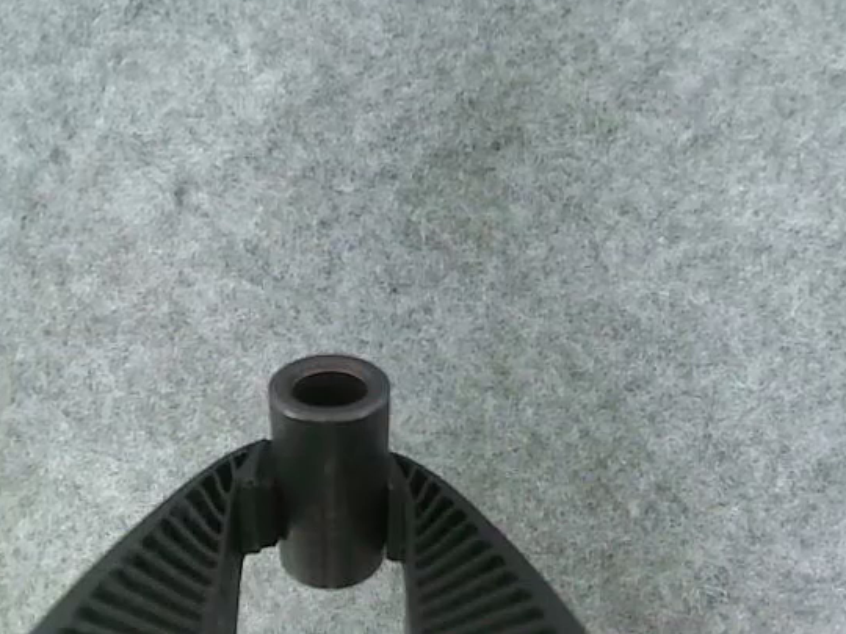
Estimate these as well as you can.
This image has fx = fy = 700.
The physical length of the smooth black tubular sleeve at (323, 509) comes to roughly 4 cm.
The smooth black tubular sleeve at (323, 509) is approximately 2 cm in width.
